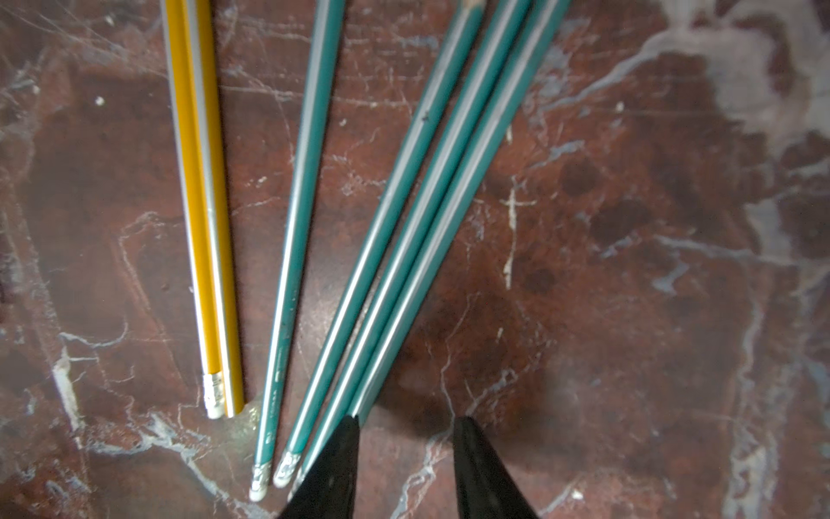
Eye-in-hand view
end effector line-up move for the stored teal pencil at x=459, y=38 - Right by 13 mm and up by 102 mm
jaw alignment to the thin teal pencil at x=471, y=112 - Right by 17 mm and up by 86 mm
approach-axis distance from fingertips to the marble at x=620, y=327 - 6 mm
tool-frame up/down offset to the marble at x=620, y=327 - Up by 34 mm
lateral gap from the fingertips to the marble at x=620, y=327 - Right by 63 mm
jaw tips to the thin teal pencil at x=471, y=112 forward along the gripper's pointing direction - 23 mm
